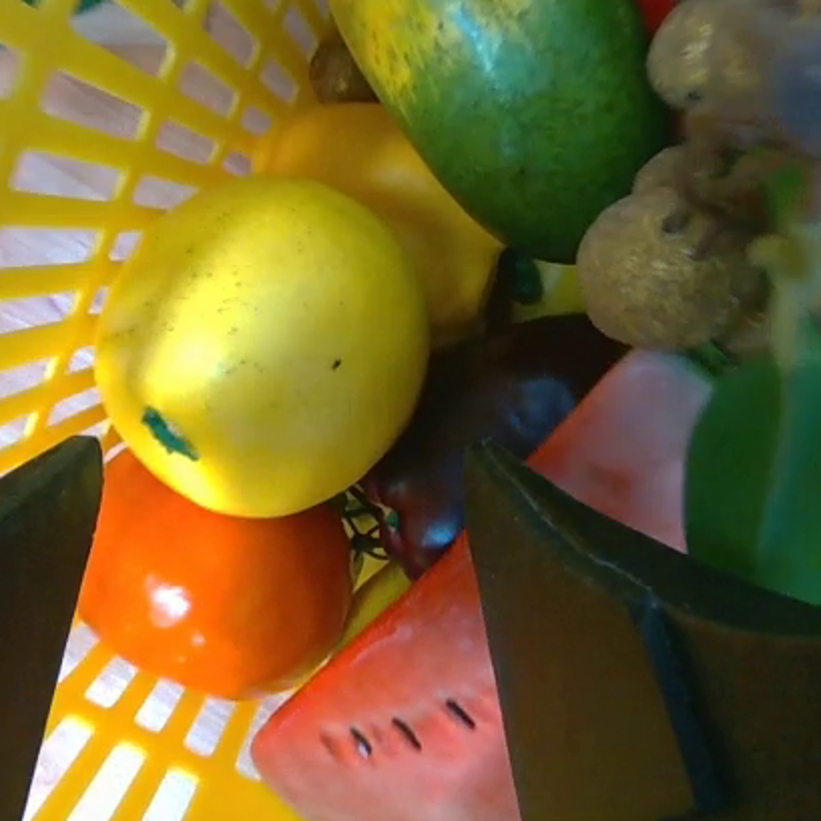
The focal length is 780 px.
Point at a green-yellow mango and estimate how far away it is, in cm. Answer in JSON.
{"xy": [510, 41], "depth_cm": 15.3}
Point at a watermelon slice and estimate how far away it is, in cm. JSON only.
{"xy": [440, 703], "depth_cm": 16.8}
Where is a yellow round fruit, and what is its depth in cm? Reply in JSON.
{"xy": [259, 342], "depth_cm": 16.0}
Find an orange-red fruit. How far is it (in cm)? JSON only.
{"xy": [209, 591], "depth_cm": 20.1}
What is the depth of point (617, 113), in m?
0.157
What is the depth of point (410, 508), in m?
0.197
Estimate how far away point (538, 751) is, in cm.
10.2
